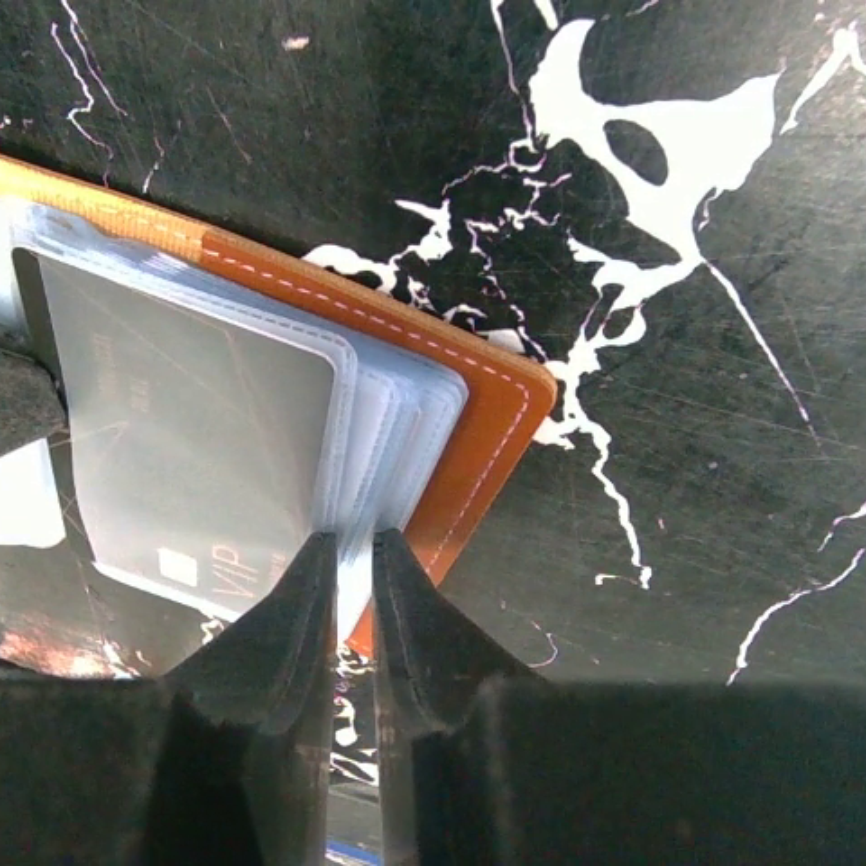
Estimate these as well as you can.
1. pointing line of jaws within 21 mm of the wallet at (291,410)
No
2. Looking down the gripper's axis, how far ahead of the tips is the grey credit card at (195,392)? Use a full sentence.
Looking down the gripper's axis, the fingertips are behind the grey credit card at (195,392) by 0.9 cm.
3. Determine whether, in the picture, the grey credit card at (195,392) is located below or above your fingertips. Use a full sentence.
In the picture, the grey credit card at (195,392) is above the fingertips.
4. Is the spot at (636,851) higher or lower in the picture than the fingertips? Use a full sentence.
The spot at (636,851) is lower in the picture.
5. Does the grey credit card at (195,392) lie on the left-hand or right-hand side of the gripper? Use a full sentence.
To grasp the grey credit card at (195,392), the jaws have to slide left.
